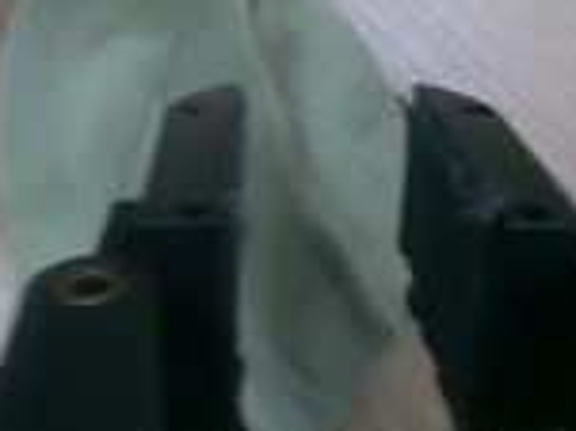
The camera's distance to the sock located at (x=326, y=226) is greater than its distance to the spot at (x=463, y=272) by 5.5cm.
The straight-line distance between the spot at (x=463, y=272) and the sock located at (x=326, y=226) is 5.6cm.
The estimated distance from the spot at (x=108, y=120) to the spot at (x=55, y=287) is 8.4cm.
